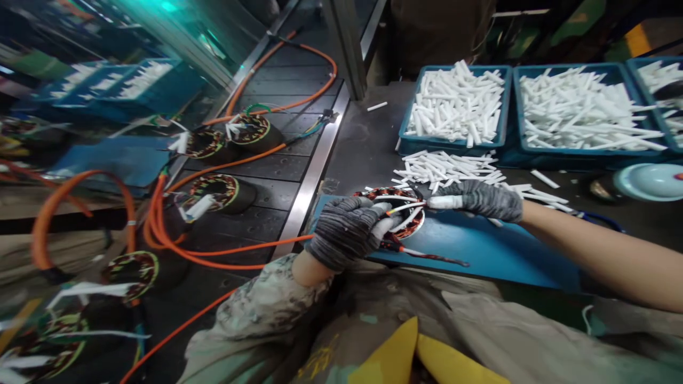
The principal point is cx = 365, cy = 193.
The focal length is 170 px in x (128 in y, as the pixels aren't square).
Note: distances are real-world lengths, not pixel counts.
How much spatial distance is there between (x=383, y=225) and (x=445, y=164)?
243 millimetres

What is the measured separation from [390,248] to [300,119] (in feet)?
1.83

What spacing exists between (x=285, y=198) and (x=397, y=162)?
1.022ft

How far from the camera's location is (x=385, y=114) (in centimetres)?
48.8

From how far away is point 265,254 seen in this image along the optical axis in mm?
398

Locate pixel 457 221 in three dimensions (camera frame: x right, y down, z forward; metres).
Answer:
(0.192, 0.079, 0.349)

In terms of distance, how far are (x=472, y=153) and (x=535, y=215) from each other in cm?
20.8

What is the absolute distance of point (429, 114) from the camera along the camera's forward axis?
0.34 metres

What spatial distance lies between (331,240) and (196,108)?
0.87m

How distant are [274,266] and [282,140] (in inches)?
17.52

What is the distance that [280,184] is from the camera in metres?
0.46

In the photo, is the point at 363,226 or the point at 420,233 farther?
the point at 420,233

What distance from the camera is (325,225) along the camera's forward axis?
8.39 inches

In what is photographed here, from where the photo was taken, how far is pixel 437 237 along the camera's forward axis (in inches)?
13.78

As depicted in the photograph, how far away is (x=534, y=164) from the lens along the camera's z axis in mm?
371

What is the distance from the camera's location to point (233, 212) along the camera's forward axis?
44.1 centimetres

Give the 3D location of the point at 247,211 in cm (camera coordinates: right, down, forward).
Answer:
(-31.1, 6.6, 43.9)

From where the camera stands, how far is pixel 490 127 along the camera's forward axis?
0.33m

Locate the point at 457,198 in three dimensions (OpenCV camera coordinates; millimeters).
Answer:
(129, 11, 232)
